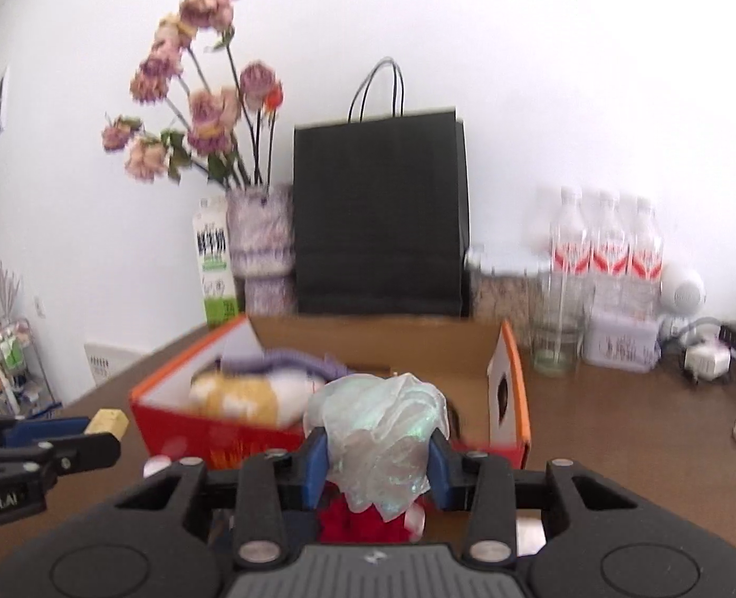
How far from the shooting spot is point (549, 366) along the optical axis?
446 millimetres

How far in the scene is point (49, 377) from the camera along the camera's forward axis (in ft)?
4.306

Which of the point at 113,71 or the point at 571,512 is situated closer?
the point at 571,512

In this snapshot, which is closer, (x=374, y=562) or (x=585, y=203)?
(x=374, y=562)

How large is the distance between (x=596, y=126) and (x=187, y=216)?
0.808 metres

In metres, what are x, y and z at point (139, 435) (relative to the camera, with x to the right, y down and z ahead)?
(-0.252, 0.142, 0.356)

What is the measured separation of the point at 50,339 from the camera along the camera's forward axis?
121.4cm

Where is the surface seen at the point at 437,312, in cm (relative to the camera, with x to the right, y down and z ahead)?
(9.7, 1.9, 54.0)

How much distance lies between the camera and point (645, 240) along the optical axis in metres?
0.471

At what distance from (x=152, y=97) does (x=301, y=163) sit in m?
0.295

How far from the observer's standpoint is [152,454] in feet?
1.019

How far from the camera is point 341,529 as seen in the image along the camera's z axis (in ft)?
0.678

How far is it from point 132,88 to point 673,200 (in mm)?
891

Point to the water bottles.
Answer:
(608, 248)

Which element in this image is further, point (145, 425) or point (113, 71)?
point (113, 71)

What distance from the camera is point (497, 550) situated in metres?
0.052

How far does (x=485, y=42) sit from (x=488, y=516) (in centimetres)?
65.8

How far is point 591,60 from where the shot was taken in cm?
45.9
